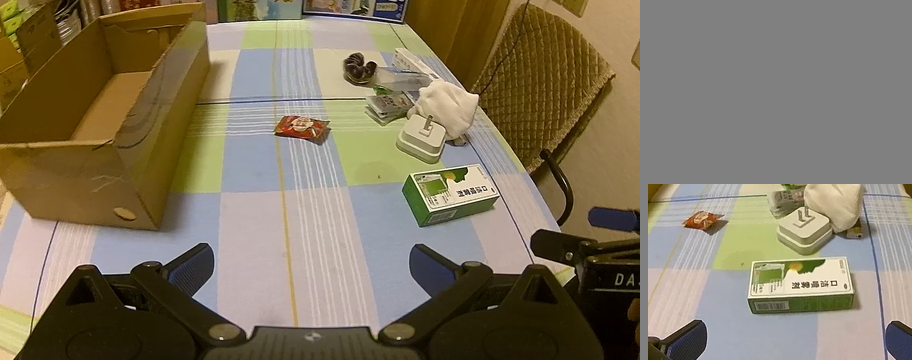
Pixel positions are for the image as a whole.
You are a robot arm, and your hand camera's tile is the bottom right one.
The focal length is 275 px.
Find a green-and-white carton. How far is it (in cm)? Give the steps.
Pixel: (801, 286)
Edge pixels: (749, 288), (852, 283)
Span in the image = √((852 − 749)² + (288 − 283)²) = 103 px
True span ≈ 11.8 cm
Depth = focal length × true span / span in the image = 275 × 11.8 / 103 = 31.5 cm
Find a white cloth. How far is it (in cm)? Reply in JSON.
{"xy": [835, 198], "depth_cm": 36.8}
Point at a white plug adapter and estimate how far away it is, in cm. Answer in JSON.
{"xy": [804, 229], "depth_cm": 38.3}
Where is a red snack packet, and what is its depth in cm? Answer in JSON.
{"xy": [704, 220], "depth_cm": 42.9}
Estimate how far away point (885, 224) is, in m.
0.42
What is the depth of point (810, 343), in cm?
29.3
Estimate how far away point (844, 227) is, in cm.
38.3
